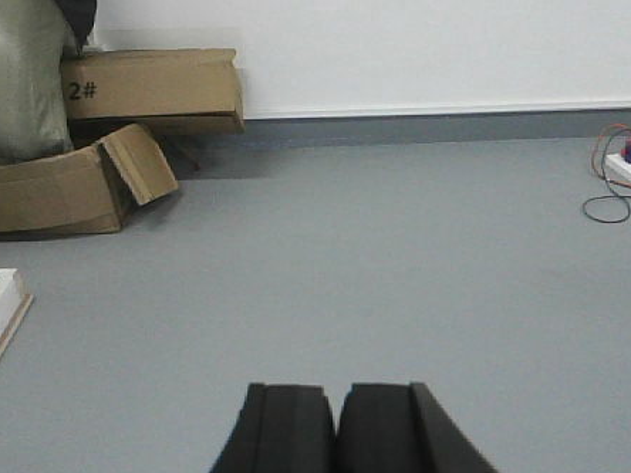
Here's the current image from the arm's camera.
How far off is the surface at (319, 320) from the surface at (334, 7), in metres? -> 1.111 m
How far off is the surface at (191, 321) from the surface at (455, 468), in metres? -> 1.578 m
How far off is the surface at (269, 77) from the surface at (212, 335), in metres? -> 1.092 m
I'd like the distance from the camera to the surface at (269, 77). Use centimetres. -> 237.5 cm
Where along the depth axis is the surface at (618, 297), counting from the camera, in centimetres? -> 166.0 cm
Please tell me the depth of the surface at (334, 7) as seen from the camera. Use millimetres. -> 2246 mm
